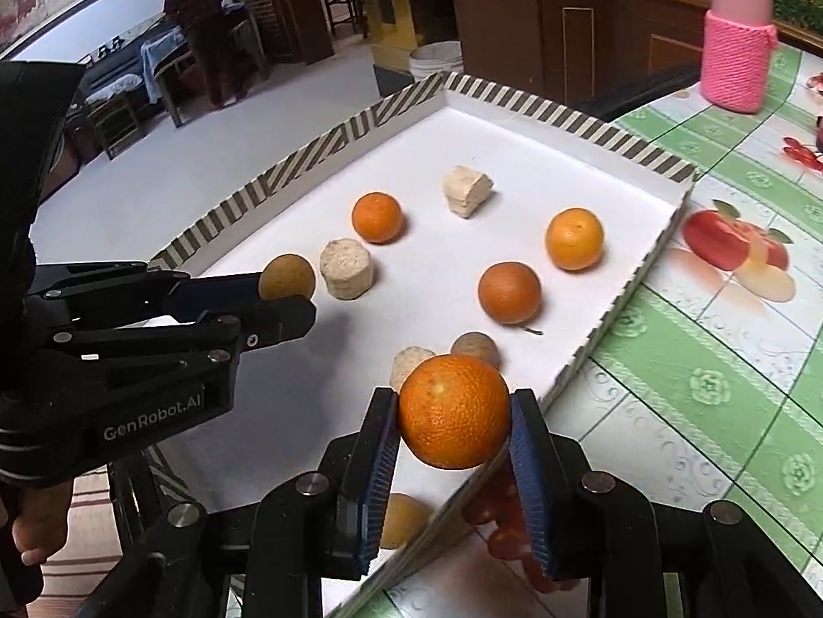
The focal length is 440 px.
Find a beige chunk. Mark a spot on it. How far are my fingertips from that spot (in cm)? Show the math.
Where the fingertips would meet: at (454, 408), depth ~ 12.9 cm
Beige chunk: at (346, 263), depth ~ 22.9 cm
Forward = object depth - fingertip depth = 22.9 - 12.9 = 10.0 cm
Right of the fingertips ~ -5.7 cm
Down from the fingertips ~ -5.0 cm
Straight-line distance = sqrt(forward**2 + right**2 + down**2) = sqrt(10.0**2 + (-5.7)**2 + (-5.0)**2) = 12.5 cm
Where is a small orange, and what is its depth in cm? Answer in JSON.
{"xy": [452, 400], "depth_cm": 10.7}
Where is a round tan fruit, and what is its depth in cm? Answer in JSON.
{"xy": [287, 276], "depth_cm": 17.9}
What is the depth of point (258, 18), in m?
3.088
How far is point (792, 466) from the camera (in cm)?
14.4
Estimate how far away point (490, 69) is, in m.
1.498
